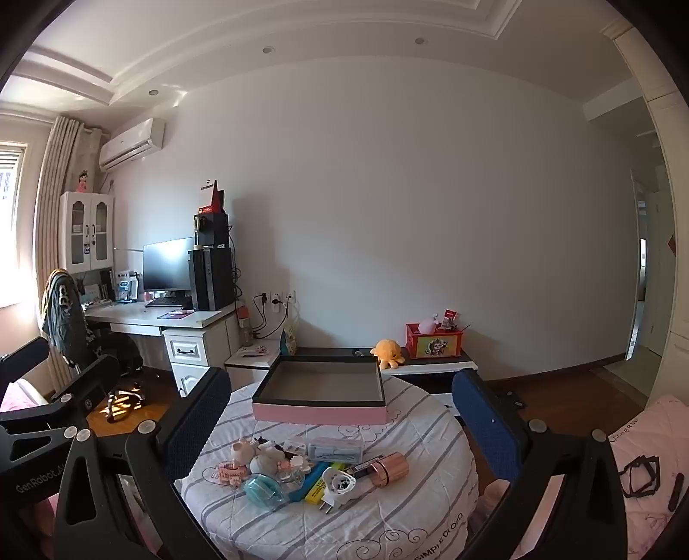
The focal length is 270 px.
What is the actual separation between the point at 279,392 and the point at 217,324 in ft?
3.165

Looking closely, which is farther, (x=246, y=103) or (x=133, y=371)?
(x=246, y=103)

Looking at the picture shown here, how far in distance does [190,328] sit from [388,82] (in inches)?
83.39

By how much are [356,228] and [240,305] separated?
36.73 inches

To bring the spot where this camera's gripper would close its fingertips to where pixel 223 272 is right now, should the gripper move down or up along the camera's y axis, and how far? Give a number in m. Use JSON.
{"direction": "up", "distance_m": 0.178}

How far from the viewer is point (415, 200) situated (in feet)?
5.266

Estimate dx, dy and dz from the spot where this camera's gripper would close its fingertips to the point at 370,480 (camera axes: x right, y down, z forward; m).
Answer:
(0.049, 0.263, 0.222)

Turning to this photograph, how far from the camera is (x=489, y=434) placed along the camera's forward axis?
8.1 centimetres

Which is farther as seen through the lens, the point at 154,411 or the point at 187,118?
the point at 187,118

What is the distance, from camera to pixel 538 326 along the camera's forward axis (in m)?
1.653

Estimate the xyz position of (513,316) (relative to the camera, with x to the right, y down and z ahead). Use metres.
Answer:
(1.283, 0.158, 1.660)

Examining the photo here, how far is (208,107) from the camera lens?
1581 mm

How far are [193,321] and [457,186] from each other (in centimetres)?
183.5

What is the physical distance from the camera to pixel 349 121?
1552 millimetres

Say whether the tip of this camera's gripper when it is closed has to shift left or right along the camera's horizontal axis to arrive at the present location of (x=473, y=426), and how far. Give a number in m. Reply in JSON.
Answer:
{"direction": "right", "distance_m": 0.057}

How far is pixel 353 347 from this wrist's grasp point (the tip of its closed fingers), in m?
1.674

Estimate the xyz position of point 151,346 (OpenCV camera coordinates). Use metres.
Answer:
(-1.745, 0.473, 1.977)

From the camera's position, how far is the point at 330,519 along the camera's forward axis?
270mm

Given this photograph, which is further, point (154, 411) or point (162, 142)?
point (162, 142)

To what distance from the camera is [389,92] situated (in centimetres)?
149.2

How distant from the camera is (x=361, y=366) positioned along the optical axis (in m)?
0.733

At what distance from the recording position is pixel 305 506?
0.297m

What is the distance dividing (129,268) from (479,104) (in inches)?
128.18

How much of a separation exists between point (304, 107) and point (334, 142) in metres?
0.391

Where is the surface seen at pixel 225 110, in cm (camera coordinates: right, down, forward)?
(-90.8, -146.0, 158.1)
